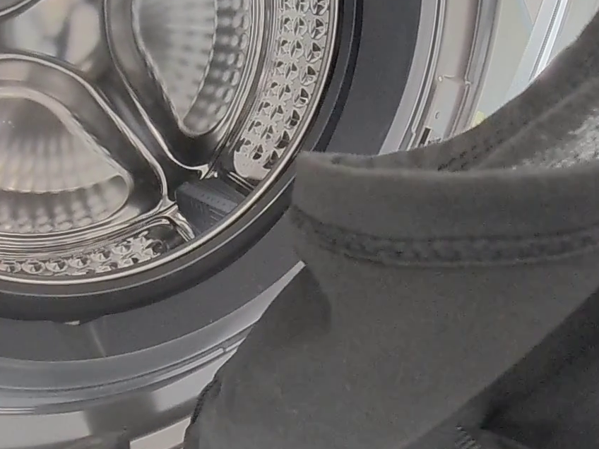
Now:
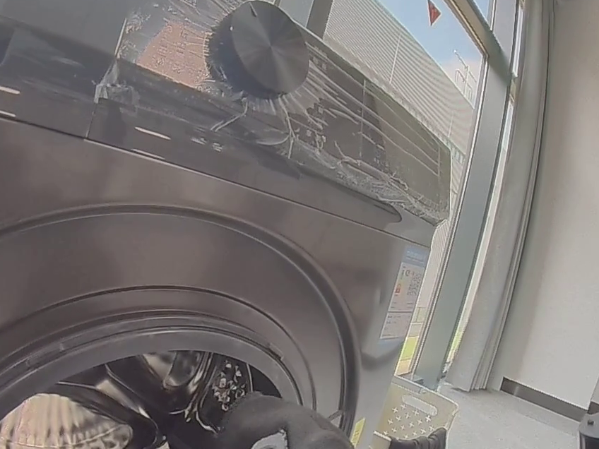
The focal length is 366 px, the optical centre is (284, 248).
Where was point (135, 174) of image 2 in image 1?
out of view
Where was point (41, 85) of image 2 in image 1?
out of view
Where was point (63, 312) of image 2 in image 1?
out of view
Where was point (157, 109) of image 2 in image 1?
out of view
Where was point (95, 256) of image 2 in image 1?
out of view
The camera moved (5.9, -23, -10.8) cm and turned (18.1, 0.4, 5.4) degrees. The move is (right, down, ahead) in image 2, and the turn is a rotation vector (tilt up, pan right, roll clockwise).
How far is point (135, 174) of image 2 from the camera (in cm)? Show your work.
Same point in image 1: out of view, so can't triangulate
Depth by eye ≈ 17.8 cm
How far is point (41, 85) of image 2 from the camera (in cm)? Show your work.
Same point in image 1: out of view, so can't triangulate
Depth by eye ≈ 13.7 cm
